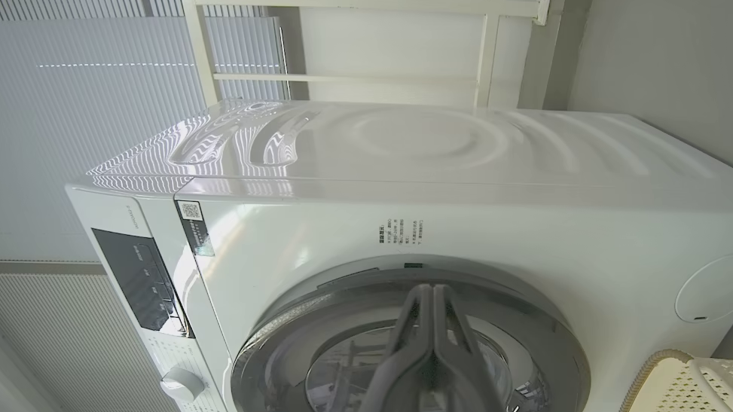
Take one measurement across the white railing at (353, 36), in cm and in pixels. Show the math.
Real size ~ 79.3 cm
Edges: (190, 36), (496, 36)
Apparent size = 496 - 190 = 306 px
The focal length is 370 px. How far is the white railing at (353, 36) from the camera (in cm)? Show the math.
Depth = focal length * real size / apparent size = 370 * 79.3 / 306 = 95.9 cm
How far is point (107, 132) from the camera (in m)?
1.076
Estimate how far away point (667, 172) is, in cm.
43.9
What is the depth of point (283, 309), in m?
0.380
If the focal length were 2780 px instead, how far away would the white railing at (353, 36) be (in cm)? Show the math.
Depth = focal length * real size / apparent size = 2780 * 79.3 / 306 = 720.4 cm
